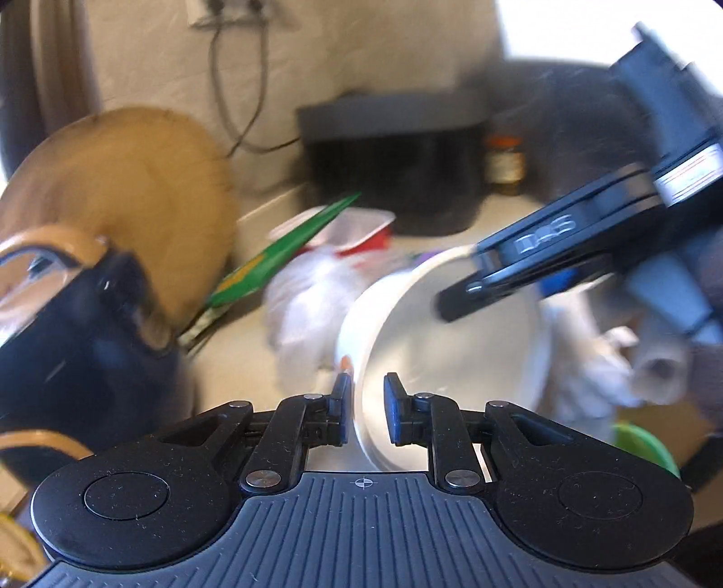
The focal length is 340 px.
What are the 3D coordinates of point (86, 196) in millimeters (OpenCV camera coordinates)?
(-336, -127, 291)

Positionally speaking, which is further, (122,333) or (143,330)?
(143,330)

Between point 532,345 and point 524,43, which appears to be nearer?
point 532,345

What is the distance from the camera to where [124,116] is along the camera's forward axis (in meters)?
0.306

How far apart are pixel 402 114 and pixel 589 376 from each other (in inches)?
14.95

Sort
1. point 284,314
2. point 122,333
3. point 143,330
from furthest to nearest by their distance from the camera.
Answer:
1. point 284,314
2. point 143,330
3. point 122,333

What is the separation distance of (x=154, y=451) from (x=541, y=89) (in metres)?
0.615

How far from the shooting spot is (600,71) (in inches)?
12.51

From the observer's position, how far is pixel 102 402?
0.157 metres

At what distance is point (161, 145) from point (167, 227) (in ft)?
0.367

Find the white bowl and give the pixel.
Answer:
(445, 357)

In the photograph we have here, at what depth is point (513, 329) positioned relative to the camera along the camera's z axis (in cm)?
18.5

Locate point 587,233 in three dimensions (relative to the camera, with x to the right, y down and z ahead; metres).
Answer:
(0.077, -0.023, 0.095)

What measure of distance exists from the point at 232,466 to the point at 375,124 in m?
0.452

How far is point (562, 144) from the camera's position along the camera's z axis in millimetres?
437

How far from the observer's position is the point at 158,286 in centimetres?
35.5

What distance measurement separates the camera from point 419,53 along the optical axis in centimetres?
57.1

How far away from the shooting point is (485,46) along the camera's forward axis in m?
0.635
